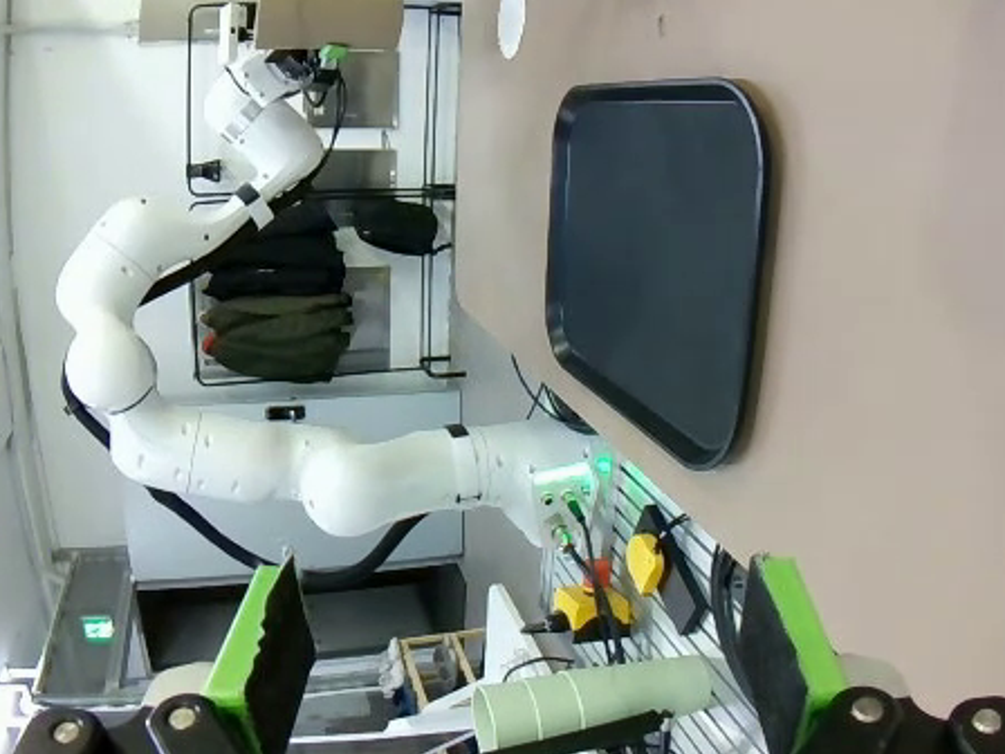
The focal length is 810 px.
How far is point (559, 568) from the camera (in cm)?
120.1
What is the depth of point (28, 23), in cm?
347.2
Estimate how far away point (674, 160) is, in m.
0.570
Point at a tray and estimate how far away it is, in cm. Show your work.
Position in the image: (662, 162)
Edges: (647, 434), (665, 82)
Apparent size = sqrt((665 - 647)**2 + (434 - 82)**2) = 352 px
Actual size ~ 26.5 cm
Depth = focal length * actual size / apparent size = 810 * 26.5 / 352 = 61.0 cm
